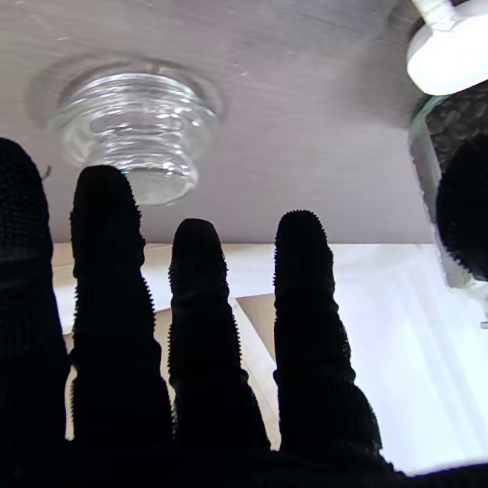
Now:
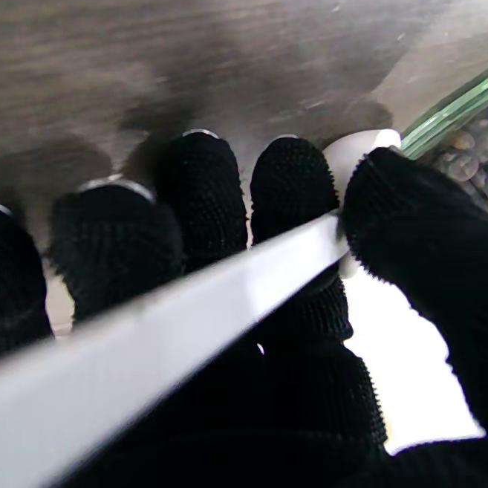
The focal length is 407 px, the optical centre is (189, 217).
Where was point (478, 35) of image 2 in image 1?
out of view
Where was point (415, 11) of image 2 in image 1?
out of view
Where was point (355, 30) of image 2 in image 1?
out of view
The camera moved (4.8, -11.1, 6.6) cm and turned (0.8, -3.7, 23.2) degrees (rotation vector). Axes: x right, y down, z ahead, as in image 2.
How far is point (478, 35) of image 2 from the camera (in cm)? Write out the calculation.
Match in image 1: out of view, so can't triangulate
Depth ≈ 10.6 cm
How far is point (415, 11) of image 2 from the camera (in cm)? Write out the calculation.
Match in image 1: out of view, so can't triangulate
Depth ≈ 8.1 cm
